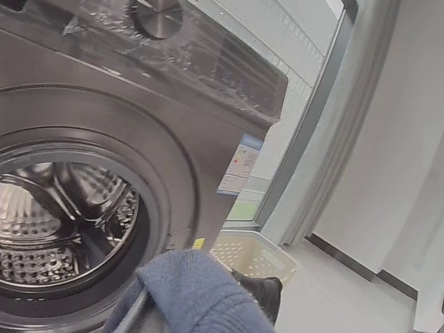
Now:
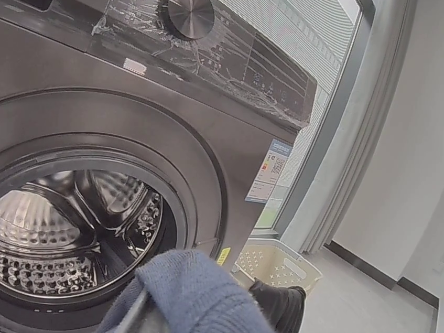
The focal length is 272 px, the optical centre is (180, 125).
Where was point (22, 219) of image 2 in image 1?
[4, 211]
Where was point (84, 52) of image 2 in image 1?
[57, 51]
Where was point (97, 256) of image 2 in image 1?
[77, 247]
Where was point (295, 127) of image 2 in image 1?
[266, 122]
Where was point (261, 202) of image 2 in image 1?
[233, 195]
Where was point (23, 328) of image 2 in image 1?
[5, 316]
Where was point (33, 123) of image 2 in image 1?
[10, 118]
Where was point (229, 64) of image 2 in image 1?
[198, 62]
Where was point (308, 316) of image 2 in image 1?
[286, 307]
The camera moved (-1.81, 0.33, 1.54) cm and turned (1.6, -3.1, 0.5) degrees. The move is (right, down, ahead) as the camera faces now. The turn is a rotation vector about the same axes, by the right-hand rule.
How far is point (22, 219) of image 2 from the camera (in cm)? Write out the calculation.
Match in image 1: (4, 211)
Lens distortion: too large to triangulate
Depth: about 54.0 cm
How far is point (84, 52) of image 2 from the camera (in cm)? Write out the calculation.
Match in image 1: (57, 51)
Lens distortion: too large to triangulate
Depth: about 24.4 cm
